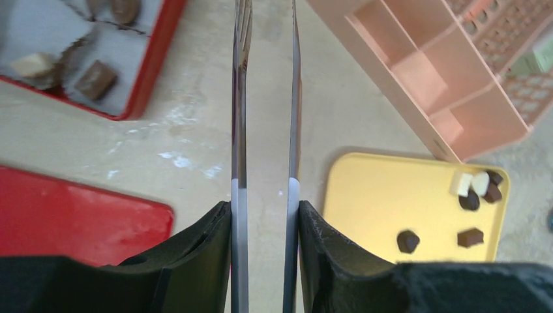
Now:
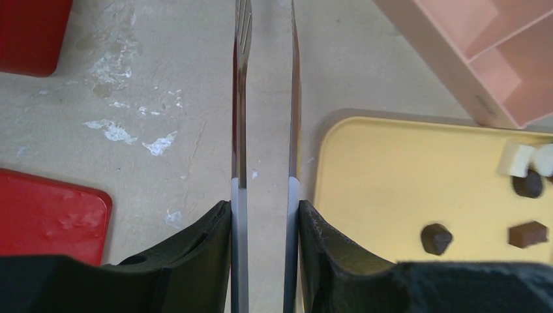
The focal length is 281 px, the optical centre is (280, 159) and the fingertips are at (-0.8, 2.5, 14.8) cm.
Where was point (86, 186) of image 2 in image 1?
[155, 201]
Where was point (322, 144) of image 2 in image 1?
[329, 172]
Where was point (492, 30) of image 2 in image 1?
[443, 98]
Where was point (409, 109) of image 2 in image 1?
[389, 147]
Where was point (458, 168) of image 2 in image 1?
[423, 189]
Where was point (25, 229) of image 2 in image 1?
[107, 233]
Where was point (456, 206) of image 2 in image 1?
[421, 217]
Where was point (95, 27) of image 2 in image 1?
[174, 85]
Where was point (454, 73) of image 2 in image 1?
[419, 124]
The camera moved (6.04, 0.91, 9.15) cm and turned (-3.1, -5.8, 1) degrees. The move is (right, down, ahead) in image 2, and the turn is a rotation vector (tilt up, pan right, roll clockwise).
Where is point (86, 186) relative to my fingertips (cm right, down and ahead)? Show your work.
In image 1: (155, 201)
Lens distortion: small
With the camera's turn undone = (155, 201) rotated by (3.1, 5.8, -1) degrees = (189, 186)
Parallax in x = 189 - 86 = 103 px
Pixels from centre = 189 - 280 = -91 px
Depth = (focal length * move right - pixels from centre * move ahead) / parallax = (281 * 6.04 - (-91) * 9.15) / 103 = (1697.24 - (-832.65)) / 103 = 2529.89 / 103 = 24.6 cm
Right of the camera ~ -17.3 cm
Down from the camera ~ 2.5 cm
From the fingertips = (right, down, depth) - fingertips = (-17.3, 2.5, 24.6) - (-0.8, 2.5, 14.8) = (-16.5, 0.0, 9.8) cm
Would closing now pinch that exact spot? no
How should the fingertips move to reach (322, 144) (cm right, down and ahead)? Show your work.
In image 1: (329, 172)
Lens distortion: small
With the camera's turn undone = (329, 172) rotated by (3.1, 5.8, -1) degrees = (359, 156)
Parallax in x = 359 - 322 = 37 px
Pixels from centre = 359 - 280 = 79 px
Depth = (focal length * move right - pixels from centre * move ahead) / parallax = (281 * 6.04 - 79 * 9.15) / 37 = (1697.24 - 722.85) / 37 = 974.39 / 37 = 26.3 cm
Right of the camera = (x - centre x) * depth / focal length = (322 - 280) * 26.3 / 281 = 3.9 cm
Down from the camera = (y - centre y) * depth / focal length = (144 - 159) * 26.3 / 281 = -1.4 cm
From the fingertips = (right, down, depth) - fingertips = (3.9, -1.4, 26.3) - (-0.8, 2.5, 14.8) = (4.7, -3.9, 11.5) cm
Would closing now pinch that exact spot? no
